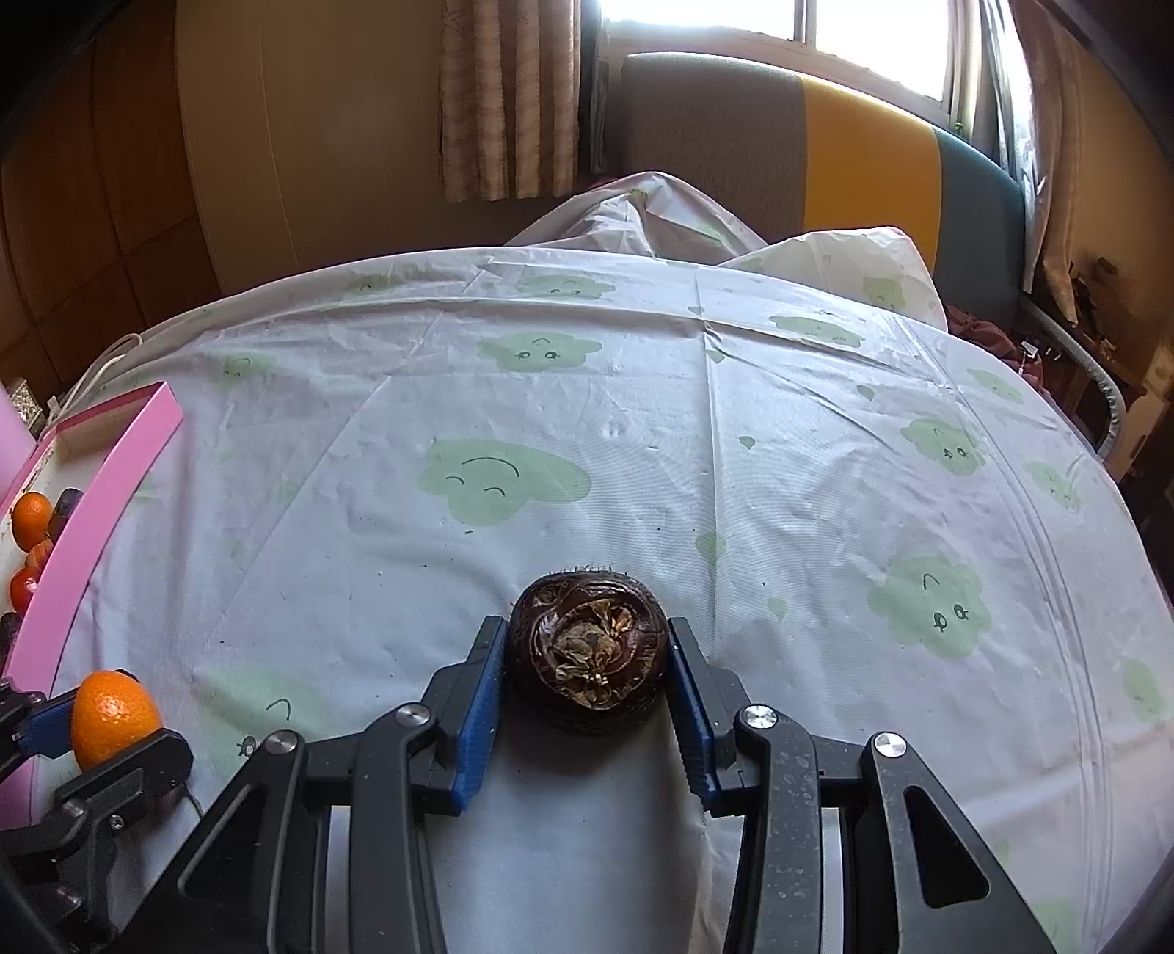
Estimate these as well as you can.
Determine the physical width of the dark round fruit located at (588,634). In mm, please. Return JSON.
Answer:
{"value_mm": 39}
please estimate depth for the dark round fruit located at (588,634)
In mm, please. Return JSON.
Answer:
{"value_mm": 104}
